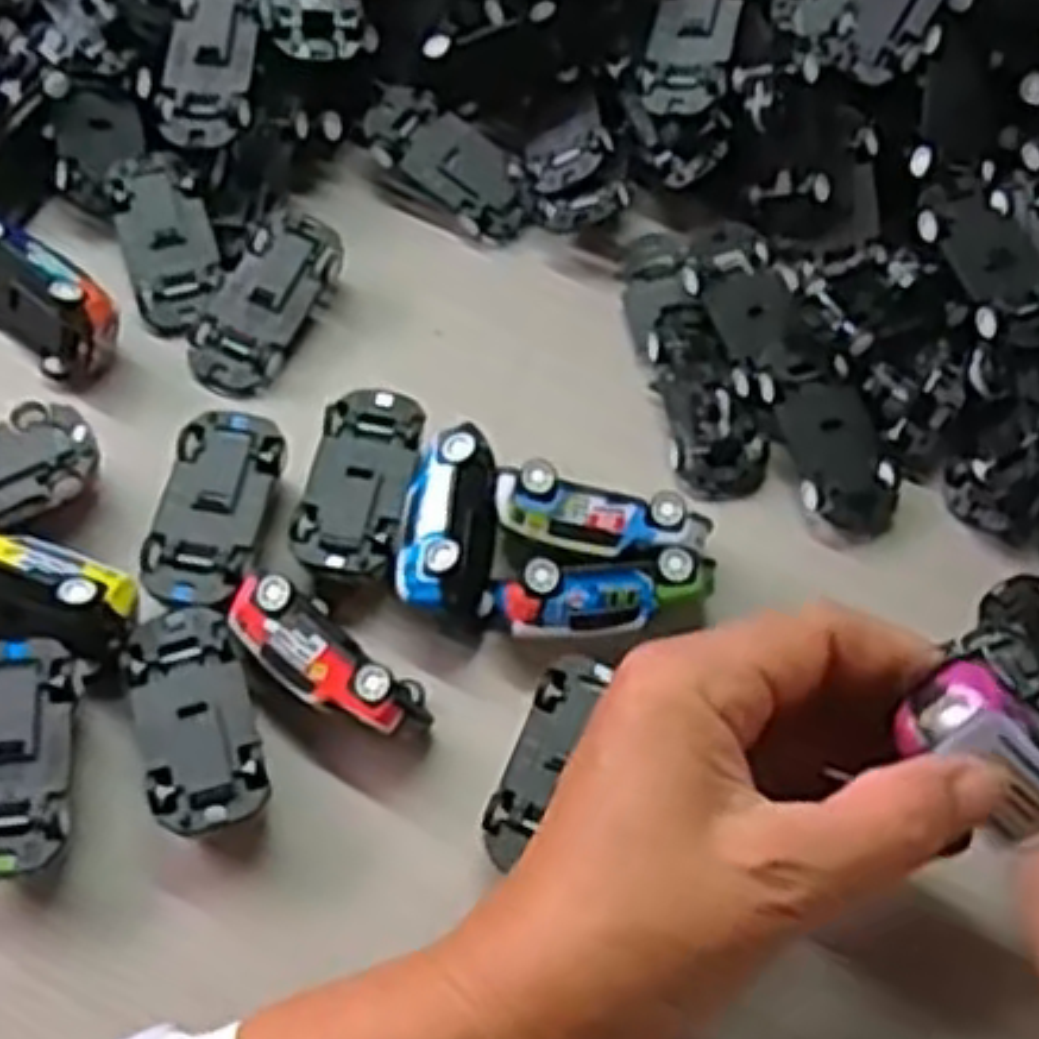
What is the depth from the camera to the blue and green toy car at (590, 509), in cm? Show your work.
Opposite edges: (496, 493), (707, 544)
True span across the line of sight ≈ 6.3 cm
Span in the image = √((707 - 496)² + (544 - 493)²) = 217 px
Focal length ≈ 1410 px
Distance = focal length · true span / span in the image = 1410 · 6.3 / 217 = 40.9 cm
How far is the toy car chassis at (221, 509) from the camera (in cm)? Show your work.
Opposite edges: (247, 412), (182, 607)
True span across the line of sight ≈ 5.9 cm
Span in the image = √((247 - 182)² + (607 - 412)²) = 206 px
Distance = focal length · true span / span in the image = 1410 · 5.9 / 206 = 40.4 cm
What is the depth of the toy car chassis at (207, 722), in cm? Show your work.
Opposite edges: (173, 609), (218, 832)
True span across the line of sight ≈ 5.9 cm
Span in the image = √((218 - 173)² + (832 - 609)²) = 227 px
Distance = focal length · true span / span in the image = 1410 · 5.9 / 227 = 36.6 cm
